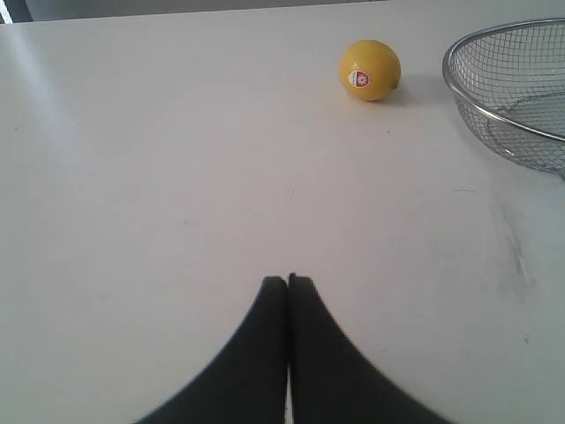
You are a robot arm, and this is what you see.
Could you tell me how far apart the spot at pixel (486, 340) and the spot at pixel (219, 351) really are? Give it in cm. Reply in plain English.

I get 14.7 cm.

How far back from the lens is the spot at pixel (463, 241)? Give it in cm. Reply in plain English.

29.7 cm.

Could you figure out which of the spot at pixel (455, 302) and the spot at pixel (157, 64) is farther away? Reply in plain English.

That would be the spot at pixel (157, 64).

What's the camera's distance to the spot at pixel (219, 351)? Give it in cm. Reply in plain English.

Roughly 24.1 cm.

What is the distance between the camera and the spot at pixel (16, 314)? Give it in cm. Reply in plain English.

It's roughly 26.4 cm from the lens.

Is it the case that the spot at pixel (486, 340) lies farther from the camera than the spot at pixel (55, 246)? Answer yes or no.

no

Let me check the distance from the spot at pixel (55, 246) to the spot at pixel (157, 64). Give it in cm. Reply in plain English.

Looks like 30.0 cm.

